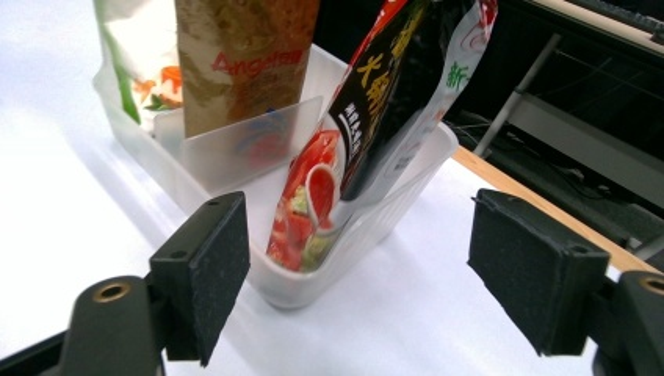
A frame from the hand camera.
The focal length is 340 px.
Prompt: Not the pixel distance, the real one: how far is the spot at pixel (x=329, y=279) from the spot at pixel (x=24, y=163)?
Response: about 8.9 inches

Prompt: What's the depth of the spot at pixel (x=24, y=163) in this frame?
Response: about 9.3 inches

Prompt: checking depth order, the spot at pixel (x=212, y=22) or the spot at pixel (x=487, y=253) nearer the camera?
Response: the spot at pixel (x=487, y=253)

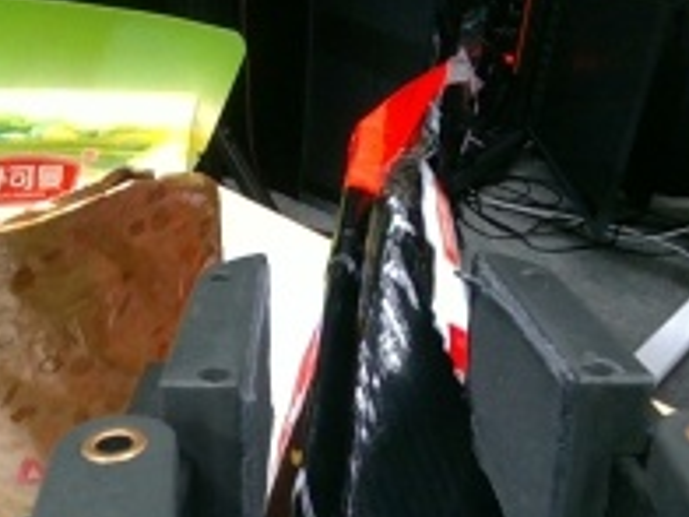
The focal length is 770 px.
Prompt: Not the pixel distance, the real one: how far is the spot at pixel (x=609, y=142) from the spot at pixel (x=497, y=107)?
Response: about 16.3 inches

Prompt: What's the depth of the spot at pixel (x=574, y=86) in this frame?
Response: about 71.5 inches

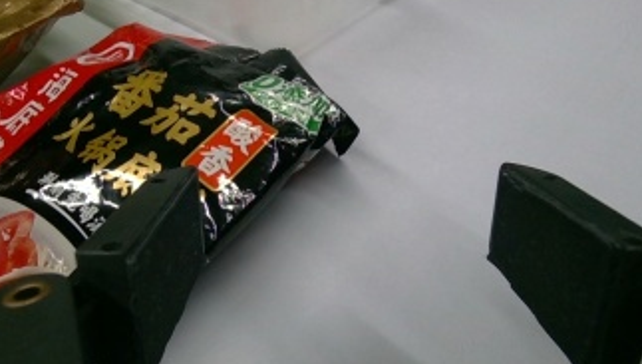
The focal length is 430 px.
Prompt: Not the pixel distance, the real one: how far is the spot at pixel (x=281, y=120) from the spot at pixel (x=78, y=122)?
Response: about 3.1 inches

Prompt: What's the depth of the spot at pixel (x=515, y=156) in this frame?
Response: about 7.3 inches

